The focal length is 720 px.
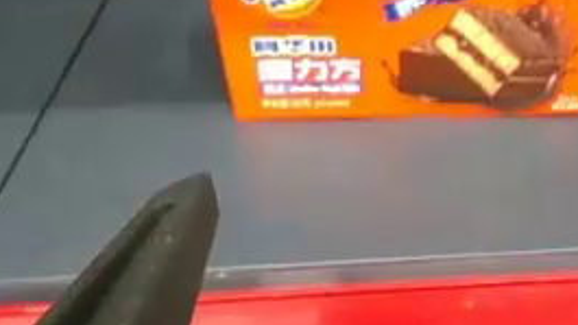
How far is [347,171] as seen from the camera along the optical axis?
1.108 feet

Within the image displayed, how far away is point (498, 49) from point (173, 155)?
0.531 feet

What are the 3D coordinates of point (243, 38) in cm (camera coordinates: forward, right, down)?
(34.9, -1.8, -5.6)

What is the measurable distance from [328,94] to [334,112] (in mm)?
10

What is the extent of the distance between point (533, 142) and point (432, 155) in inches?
2.03

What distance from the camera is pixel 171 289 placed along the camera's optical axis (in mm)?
108

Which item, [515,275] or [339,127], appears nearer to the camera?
[515,275]

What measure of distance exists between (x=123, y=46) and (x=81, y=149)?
0.099 meters

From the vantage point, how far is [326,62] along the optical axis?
35.3 cm

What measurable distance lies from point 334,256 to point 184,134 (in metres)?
0.116

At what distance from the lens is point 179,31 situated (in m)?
0.460

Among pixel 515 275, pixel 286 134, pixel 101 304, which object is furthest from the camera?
pixel 286 134

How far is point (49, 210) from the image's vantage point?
0.337 meters

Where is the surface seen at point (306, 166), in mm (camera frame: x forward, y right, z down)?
(343, 10, 2)

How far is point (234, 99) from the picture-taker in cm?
37.0

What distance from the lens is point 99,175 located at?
0.352 m

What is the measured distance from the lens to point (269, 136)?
36.5cm

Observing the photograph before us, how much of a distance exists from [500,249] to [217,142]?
14.8 centimetres

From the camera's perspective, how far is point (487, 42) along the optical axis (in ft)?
1.119

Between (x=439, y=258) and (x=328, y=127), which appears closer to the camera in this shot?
(x=439, y=258)

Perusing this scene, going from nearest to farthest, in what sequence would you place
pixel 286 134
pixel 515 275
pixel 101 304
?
1. pixel 101 304
2. pixel 515 275
3. pixel 286 134

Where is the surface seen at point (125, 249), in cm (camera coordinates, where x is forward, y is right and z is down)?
(10.8, -2.2, 1.2)

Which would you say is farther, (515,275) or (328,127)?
(328,127)
